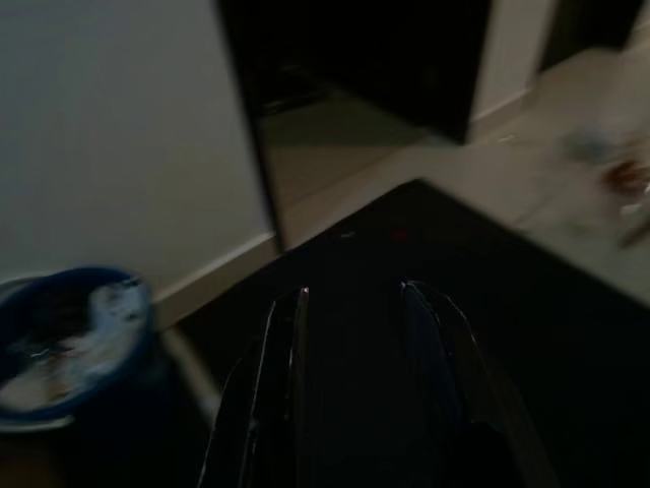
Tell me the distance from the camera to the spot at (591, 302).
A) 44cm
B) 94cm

B)

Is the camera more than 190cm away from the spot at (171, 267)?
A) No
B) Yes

A)

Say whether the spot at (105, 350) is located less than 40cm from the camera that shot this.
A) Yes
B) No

B)

